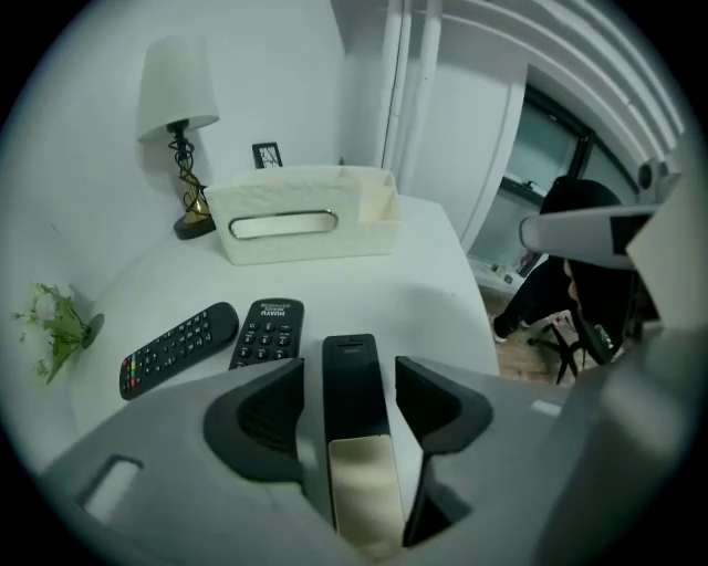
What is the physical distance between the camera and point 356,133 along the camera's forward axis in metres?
0.91

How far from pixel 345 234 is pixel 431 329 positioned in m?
0.15

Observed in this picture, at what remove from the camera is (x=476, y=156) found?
2.571 ft

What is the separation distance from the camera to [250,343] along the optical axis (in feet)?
0.35

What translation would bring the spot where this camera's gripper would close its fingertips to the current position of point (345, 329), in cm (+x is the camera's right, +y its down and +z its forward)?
(-1.5, -0.7, 4.1)

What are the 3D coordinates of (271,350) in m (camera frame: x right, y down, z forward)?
(-0.058, 0.051, 0.107)

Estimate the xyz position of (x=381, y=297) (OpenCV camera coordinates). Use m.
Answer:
(0.031, 0.020, 0.182)

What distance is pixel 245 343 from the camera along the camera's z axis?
108 millimetres

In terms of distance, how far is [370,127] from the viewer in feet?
2.81

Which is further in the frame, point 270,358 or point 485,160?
point 485,160

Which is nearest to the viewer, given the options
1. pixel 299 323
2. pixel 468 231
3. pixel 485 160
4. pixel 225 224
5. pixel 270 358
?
pixel 270 358

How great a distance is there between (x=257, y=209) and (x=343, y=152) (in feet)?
3.92

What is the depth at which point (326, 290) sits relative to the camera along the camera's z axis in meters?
0.18

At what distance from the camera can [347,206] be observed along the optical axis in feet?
0.60

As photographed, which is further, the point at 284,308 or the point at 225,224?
the point at 225,224

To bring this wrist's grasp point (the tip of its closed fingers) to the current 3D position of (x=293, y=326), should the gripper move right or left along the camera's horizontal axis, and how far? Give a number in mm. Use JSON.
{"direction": "left", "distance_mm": 54}

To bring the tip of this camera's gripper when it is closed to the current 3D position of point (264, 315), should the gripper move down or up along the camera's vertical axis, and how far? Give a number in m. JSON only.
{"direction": "up", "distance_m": 0.024}

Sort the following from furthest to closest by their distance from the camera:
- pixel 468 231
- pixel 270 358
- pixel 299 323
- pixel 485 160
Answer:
pixel 468 231, pixel 485 160, pixel 299 323, pixel 270 358

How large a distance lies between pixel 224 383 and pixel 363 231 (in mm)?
201

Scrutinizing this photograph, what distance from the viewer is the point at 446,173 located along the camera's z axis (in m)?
0.92

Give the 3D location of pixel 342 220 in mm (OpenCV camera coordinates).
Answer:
(-12, -71, 193)

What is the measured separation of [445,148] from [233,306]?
1.30 m

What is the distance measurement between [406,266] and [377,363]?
6.07 inches

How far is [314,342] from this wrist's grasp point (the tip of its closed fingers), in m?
0.05

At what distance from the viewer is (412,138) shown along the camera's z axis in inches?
27.95

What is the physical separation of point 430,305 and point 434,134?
3.880ft

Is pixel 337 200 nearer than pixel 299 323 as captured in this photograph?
No
